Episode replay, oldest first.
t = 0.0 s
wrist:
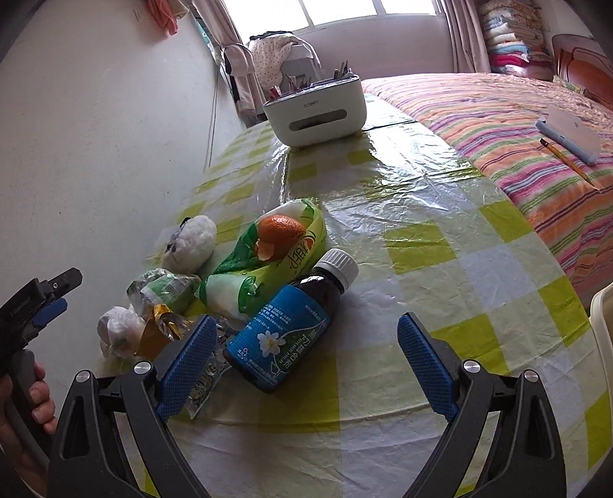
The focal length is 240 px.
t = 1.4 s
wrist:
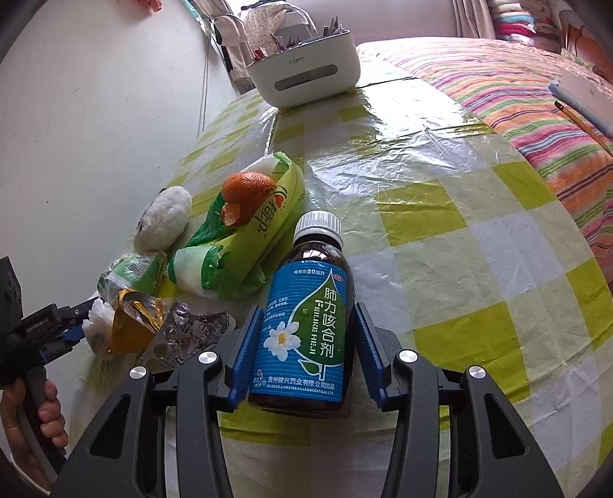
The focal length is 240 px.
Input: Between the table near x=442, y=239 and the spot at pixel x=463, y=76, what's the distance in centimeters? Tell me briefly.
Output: Around 42.8 cm, point to point.
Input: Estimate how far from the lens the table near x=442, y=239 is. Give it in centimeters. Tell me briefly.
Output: Approximately 13.6 cm.
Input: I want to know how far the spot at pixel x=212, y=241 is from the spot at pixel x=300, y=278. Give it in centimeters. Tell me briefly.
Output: Estimated: 12.6 cm.
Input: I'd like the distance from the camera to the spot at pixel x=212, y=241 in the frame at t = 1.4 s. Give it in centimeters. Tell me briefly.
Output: Maybe 20.2 cm.
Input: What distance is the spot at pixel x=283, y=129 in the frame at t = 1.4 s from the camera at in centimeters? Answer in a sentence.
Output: That's 34.9 cm.
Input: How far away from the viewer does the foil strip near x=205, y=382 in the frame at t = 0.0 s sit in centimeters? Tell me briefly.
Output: Somewhere near 15.5 cm.
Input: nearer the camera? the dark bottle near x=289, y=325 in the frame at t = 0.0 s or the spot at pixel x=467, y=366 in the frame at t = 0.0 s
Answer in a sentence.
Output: It's the spot at pixel x=467, y=366 in the frame at t = 0.0 s.
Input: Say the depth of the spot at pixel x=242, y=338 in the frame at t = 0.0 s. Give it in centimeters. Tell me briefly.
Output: 13.9 cm.
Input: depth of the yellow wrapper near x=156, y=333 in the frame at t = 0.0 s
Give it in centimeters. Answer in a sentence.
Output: I'd say 17.0 cm.
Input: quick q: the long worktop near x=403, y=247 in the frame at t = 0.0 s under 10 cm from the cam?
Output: no
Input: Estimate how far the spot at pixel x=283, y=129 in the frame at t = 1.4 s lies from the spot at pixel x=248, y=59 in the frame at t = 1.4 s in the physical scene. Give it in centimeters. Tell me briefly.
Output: Best guess: 144.0 cm.
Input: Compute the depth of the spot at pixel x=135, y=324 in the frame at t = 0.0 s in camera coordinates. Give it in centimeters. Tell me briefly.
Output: Looks like 17.5 cm.
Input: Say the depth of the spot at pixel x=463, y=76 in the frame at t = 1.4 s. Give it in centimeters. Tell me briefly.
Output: Roughly 30.0 cm.
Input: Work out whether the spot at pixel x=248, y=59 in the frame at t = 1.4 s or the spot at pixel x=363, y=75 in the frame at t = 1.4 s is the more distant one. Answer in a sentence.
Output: The farther one is the spot at pixel x=248, y=59 in the frame at t = 1.4 s.
